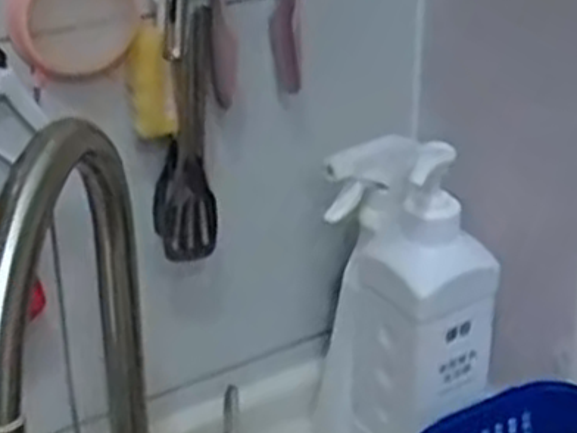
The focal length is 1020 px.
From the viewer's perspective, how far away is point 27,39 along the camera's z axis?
2.017 feet

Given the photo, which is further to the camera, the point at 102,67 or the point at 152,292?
the point at 152,292

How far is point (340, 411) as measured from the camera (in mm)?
855

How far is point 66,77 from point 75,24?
36 mm

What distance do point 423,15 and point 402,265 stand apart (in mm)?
209

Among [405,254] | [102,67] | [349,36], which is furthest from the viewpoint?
[349,36]

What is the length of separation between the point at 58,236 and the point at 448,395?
30.6cm

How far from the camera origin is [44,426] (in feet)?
2.546

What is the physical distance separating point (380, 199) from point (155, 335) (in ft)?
0.646

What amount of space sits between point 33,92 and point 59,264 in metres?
0.135

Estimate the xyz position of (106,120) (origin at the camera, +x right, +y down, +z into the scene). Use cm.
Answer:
(-11.7, -6.2, 66.3)

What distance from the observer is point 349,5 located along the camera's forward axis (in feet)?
2.613

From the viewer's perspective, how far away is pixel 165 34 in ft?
2.116

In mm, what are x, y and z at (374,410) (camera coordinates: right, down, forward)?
(67, 149, 802)

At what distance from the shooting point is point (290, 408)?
85.3 centimetres

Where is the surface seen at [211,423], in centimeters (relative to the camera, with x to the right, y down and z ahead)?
(-6.0, 16.1, 82.2)

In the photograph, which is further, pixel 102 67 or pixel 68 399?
pixel 68 399

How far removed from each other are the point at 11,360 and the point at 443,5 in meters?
0.478

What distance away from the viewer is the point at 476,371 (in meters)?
0.788

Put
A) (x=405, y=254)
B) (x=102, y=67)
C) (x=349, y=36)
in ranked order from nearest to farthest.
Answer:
1. (x=102, y=67)
2. (x=405, y=254)
3. (x=349, y=36)

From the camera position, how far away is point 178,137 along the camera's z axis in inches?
26.94

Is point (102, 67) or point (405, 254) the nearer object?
point (102, 67)

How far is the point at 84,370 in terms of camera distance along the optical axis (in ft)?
2.471
